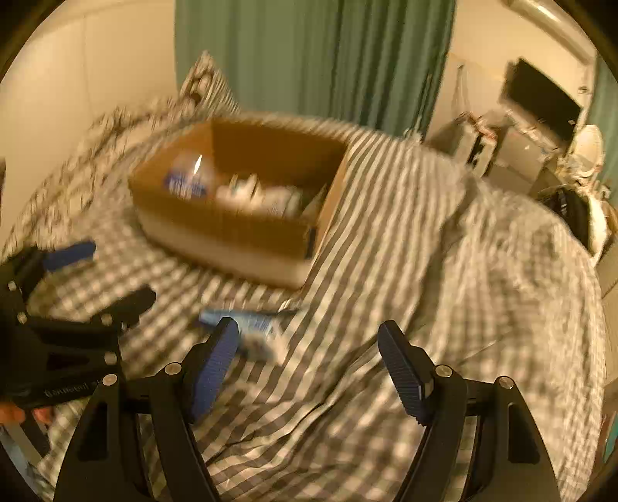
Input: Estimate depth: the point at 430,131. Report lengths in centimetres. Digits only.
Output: 164.5
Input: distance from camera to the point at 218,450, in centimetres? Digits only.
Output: 13.8
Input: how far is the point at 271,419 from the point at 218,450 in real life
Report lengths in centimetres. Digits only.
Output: 5.6
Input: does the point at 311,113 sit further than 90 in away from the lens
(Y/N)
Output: N
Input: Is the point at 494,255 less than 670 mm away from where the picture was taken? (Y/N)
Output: Y
